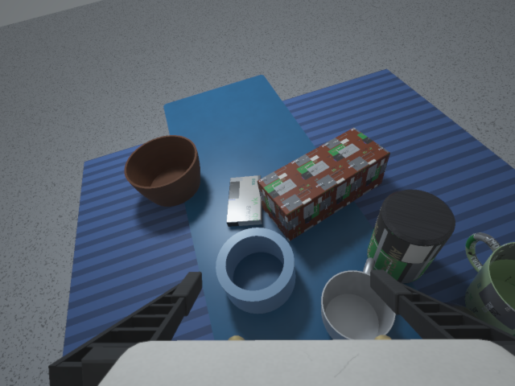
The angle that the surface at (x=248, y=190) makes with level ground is 0°.
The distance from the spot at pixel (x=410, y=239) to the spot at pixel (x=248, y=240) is 0.202 m.
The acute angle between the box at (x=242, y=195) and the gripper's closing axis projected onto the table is 90°.
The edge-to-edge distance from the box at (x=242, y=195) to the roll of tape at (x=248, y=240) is 0.035 m.
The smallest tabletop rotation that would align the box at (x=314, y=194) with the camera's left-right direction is 31°.
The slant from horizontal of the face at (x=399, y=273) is 90°.
